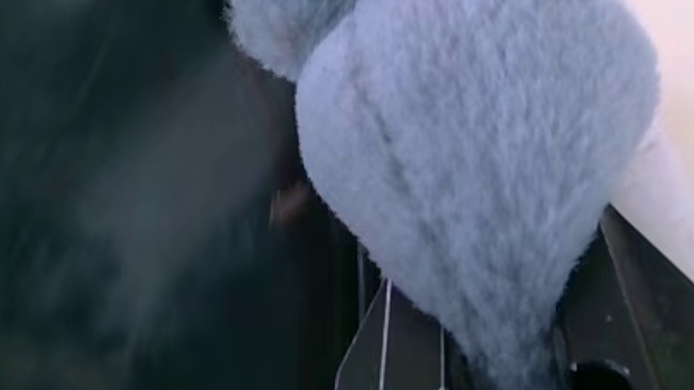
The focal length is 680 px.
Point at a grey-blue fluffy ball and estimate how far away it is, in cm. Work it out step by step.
Pixel: (470, 163)
Opposite edges: (356, 234), (647, 36)
Size in pixels = √((647 - 356)² + (234 - 36)²) = 352 px
Physical size ≈ 3.7 cm
Distance from the camera = focal length · physical size / size in pixels = 680 · 3.7 / 352 = 7.1 cm
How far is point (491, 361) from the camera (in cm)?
6.7
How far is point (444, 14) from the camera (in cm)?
7.0
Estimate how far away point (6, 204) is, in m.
0.124
